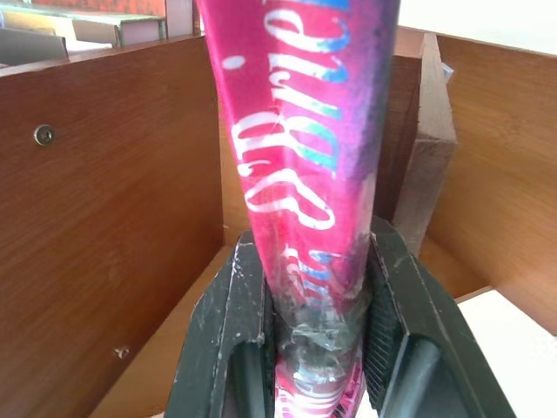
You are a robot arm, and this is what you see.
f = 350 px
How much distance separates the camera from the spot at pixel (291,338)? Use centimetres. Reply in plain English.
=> In this image, the depth of the spot at pixel (291,338) is roughly 6.6 centimetres.
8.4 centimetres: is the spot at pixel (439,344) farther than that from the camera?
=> No.
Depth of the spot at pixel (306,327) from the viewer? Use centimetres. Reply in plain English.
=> The depth of the spot at pixel (306,327) is 6.4 centimetres.
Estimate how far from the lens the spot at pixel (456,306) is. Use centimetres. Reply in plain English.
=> The scene depth at the spot at pixel (456,306) is 6.1 centimetres.
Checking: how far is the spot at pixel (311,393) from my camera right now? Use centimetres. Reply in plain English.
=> The spot at pixel (311,393) is at a depth of 7.3 centimetres.
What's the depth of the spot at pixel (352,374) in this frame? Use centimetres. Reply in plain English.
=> Along the camera's viewing axis, the spot at pixel (352,374) is 7.4 centimetres out.
